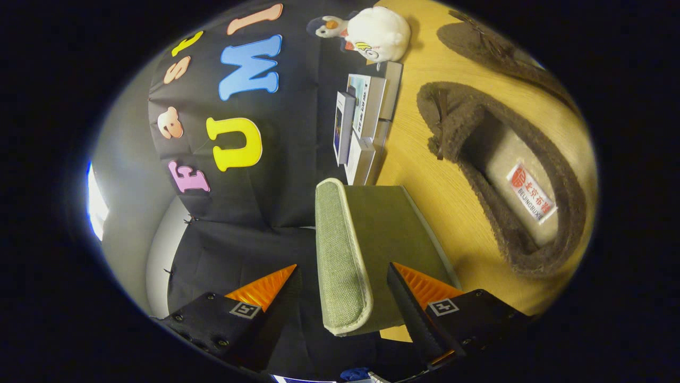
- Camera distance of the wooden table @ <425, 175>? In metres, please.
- 0.271 meters
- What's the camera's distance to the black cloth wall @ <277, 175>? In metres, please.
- 0.863 meters
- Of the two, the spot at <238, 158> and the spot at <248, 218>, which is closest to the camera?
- the spot at <238, 158>
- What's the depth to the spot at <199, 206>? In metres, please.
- 0.926 meters
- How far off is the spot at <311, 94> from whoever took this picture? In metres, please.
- 0.600 meters
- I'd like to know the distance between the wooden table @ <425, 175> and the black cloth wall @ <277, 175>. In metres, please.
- 0.776 meters
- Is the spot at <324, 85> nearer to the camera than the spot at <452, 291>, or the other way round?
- the spot at <452, 291>
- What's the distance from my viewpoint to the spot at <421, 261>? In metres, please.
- 0.204 meters
